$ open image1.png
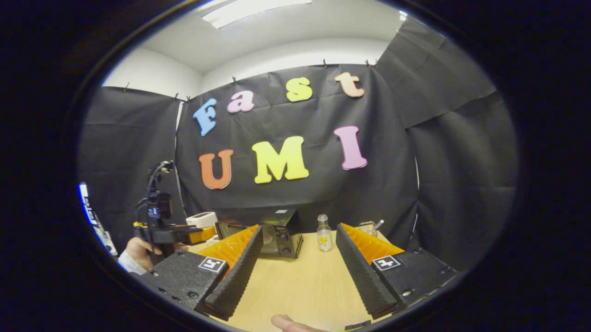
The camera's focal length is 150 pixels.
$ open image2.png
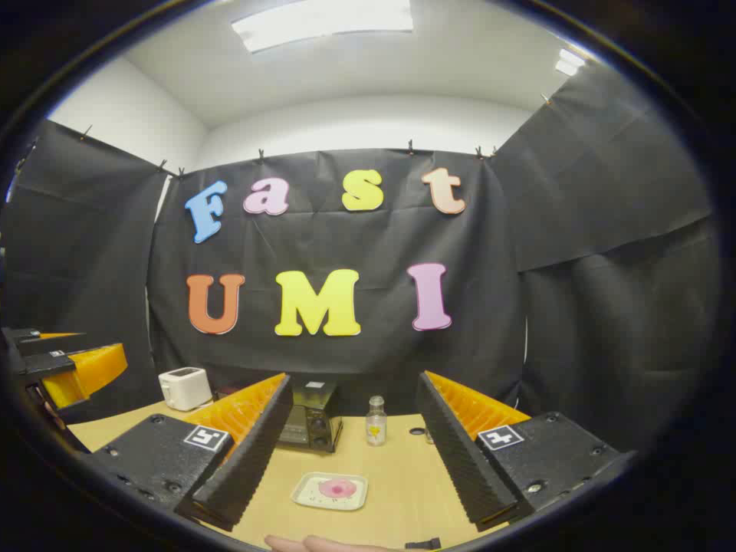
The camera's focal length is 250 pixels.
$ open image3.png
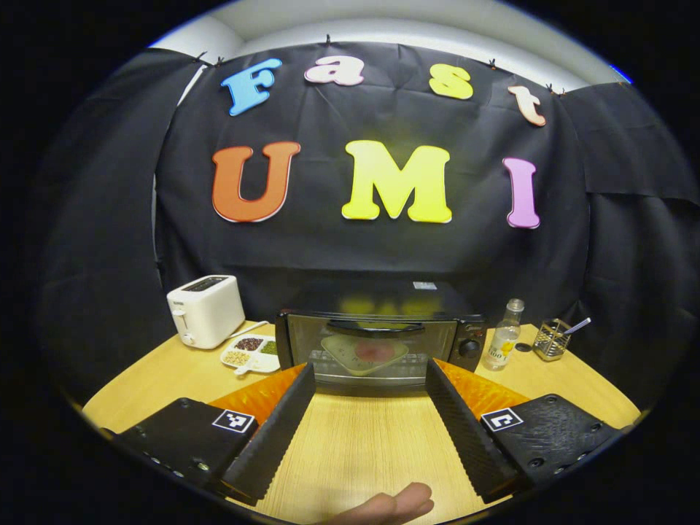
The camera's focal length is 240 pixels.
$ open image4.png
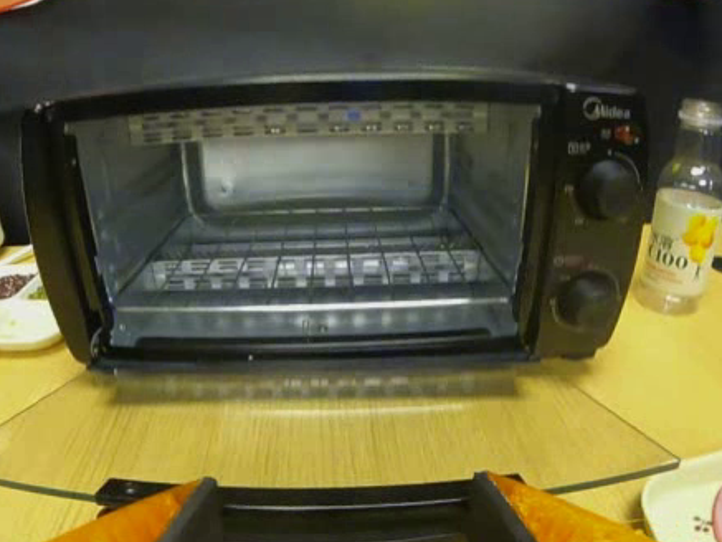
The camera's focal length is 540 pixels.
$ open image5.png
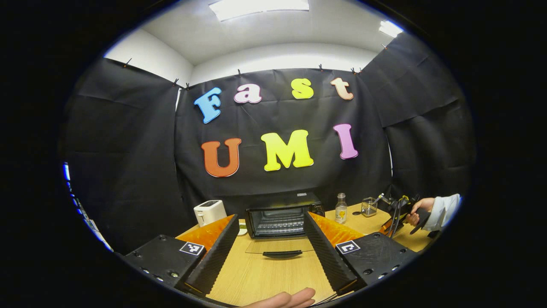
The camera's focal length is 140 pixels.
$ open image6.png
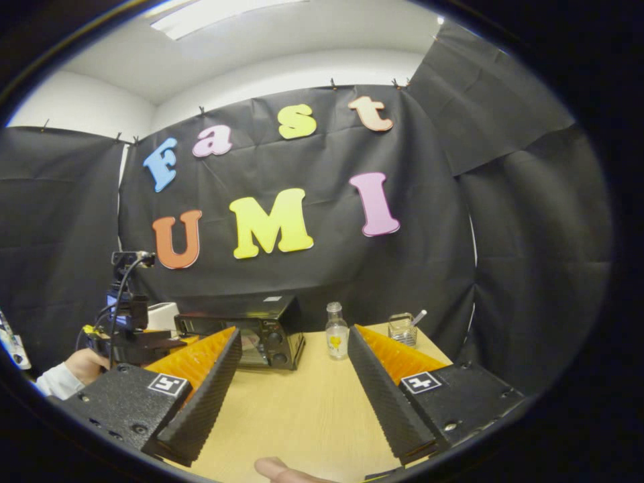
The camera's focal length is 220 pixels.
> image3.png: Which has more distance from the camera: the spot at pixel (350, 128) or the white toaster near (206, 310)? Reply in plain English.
The farther one is the spot at pixel (350, 128).
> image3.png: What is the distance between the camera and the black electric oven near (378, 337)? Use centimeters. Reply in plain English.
The black electric oven near (378, 337) sits about 28 centimeters away.
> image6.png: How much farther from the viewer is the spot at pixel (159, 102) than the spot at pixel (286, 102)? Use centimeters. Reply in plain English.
About 32 centimeters.
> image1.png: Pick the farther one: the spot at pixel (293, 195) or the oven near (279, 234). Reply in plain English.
The spot at pixel (293, 195) is the more distant one.
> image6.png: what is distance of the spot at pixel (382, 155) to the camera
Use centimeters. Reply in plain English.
It's 90 centimeters away.
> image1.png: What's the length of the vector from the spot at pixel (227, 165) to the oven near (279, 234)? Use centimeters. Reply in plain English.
approx 70 centimeters
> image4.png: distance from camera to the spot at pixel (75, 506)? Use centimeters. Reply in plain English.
It's 20 centimeters away.
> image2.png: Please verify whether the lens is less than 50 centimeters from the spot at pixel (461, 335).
nope
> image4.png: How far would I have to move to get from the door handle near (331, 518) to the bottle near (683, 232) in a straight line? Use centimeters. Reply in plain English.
Roughly 33 centimeters in a straight line.
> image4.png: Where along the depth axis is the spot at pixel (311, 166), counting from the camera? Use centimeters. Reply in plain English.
50 centimeters or so.
